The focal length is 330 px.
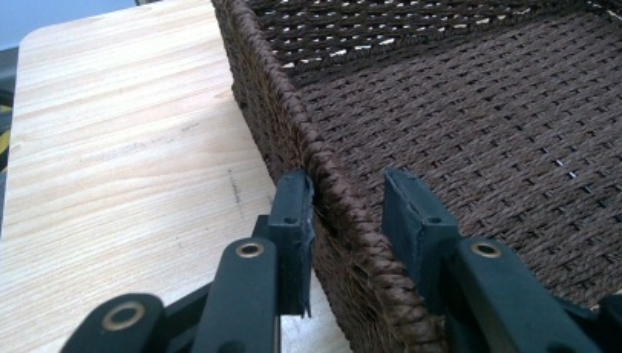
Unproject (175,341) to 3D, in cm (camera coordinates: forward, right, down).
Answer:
(6.3, -2.6, 3.1)

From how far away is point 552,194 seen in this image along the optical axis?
0.207 metres

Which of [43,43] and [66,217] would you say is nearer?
[66,217]

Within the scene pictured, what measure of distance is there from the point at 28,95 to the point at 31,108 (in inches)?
0.71

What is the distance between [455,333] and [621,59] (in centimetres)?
34.0

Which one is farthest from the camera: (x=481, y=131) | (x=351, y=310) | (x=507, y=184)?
(x=481, y=131)

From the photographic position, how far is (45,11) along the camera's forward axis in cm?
112.3

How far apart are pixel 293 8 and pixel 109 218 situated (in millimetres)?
190

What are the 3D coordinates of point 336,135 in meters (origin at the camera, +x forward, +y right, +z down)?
(0.237, 0.018, -0.029)

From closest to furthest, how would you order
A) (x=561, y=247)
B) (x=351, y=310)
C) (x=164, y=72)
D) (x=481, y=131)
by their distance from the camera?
(x=351, y=310) < (x=561, y=247) < (x=481, y=131) < (x=164, y=72)

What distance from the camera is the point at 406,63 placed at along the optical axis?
28.0cm

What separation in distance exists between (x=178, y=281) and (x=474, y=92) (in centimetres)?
25.1

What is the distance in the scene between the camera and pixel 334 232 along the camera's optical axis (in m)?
0.097

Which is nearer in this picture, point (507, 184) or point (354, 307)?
point (354, 307)

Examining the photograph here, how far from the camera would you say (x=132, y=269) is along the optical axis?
19.7 cm

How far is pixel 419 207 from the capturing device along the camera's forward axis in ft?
0.271

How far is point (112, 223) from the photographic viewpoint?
215 mm

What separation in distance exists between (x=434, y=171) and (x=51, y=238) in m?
0.251

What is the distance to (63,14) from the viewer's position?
1145 mm

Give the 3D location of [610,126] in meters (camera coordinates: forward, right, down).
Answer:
(0.237, 0.216, -0.036)

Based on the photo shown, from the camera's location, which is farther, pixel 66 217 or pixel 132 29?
pixel 132 29

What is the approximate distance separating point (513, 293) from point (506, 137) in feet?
0.689

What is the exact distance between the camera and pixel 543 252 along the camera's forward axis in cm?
18.6
